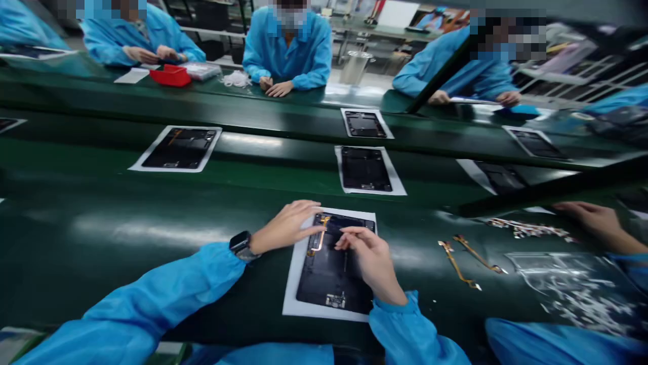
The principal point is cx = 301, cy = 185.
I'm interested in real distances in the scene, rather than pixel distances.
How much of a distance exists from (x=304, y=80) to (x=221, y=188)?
0.83 metres

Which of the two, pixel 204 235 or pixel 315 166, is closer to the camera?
pixel 204 235

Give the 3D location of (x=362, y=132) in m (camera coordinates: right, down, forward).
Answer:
(0.247, -0.285, 0.636)

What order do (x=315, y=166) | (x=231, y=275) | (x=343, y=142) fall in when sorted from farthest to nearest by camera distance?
1. (x=343, y=142)
2. (x=315, y=166)
3. (x=231, y=275)

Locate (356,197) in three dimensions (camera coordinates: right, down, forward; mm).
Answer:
(158, 46, 449)

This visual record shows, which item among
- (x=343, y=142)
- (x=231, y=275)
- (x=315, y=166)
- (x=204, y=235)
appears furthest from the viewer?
(x=343, y=142)

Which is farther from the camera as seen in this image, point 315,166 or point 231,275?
point 315,166

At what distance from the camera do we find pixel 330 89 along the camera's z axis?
201.2 centimetres

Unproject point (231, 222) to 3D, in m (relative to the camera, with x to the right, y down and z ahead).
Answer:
(-0.167, 0.118, 0.373)

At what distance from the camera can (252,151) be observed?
53.8 centimetres

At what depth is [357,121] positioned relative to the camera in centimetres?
69.6

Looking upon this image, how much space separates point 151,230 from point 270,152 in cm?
41.4

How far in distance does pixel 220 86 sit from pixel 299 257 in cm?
102.6

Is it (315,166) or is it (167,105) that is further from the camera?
(167,105)

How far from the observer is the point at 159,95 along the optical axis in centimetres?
69.2

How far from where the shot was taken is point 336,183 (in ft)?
1.56

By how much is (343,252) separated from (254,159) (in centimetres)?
42.7

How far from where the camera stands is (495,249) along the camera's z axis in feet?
1.33

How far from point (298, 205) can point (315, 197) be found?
0.353 feet

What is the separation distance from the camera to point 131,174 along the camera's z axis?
43.7 cm

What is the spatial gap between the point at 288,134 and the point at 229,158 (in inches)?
10.58

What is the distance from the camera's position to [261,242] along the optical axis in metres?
0.27

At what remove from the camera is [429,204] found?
460 millimetres
